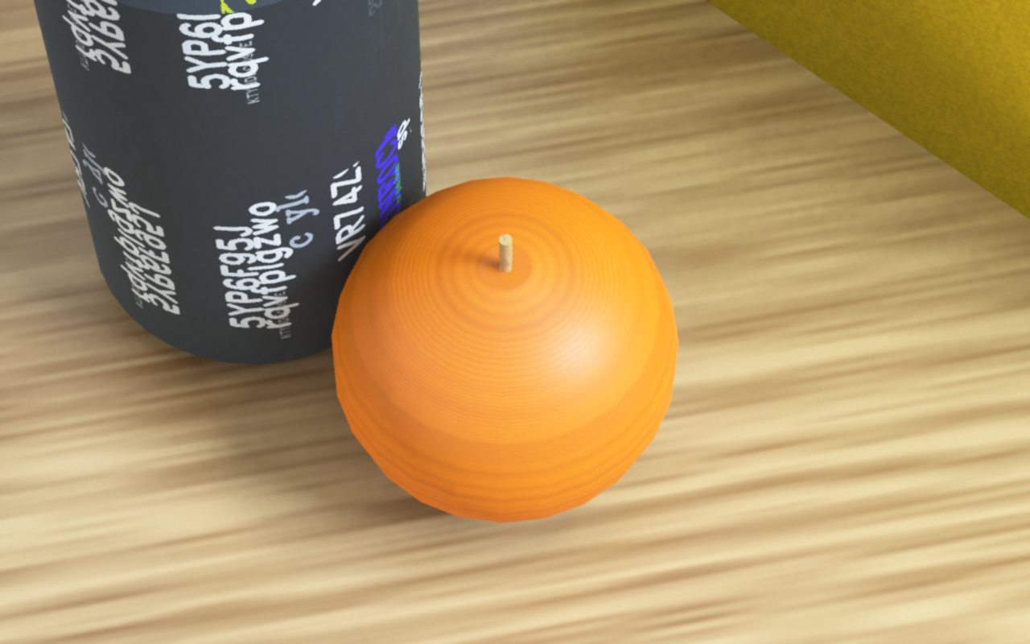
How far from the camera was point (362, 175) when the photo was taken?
0.533 meters

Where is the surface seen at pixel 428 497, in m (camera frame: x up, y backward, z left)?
(-0.035, -0.538, 0.017)

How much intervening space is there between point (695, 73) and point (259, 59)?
16.7 centimetres

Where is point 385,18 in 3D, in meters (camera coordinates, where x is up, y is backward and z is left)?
(0.057, -0.500, 0.024)

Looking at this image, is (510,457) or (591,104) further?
(591,104)

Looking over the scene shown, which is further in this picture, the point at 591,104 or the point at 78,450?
the point at 591,104

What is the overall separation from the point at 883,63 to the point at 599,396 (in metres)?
0.127

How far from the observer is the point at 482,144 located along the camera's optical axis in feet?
2.015

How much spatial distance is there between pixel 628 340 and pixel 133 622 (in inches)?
4.74

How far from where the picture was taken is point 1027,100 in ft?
1.883

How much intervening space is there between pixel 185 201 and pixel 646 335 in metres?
0.094

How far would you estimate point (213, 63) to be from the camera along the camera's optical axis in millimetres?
482

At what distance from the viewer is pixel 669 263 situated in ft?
1.964

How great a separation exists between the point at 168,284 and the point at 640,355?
0.333 ft

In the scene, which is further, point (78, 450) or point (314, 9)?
point (78, 450)

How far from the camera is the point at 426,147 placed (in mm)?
614

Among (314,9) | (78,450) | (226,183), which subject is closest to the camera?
(314,9)

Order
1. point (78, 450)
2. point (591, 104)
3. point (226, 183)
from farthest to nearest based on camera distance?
1. point (591, 104)
2. point (78, 450)
3. point (226, 183)

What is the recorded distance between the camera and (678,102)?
62.0cm

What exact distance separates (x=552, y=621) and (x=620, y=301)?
0.073m

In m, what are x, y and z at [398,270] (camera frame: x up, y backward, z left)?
(0.010, -0.528, 0.023)

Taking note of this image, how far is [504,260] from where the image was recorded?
1.697ft

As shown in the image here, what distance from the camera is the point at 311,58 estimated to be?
489 mm
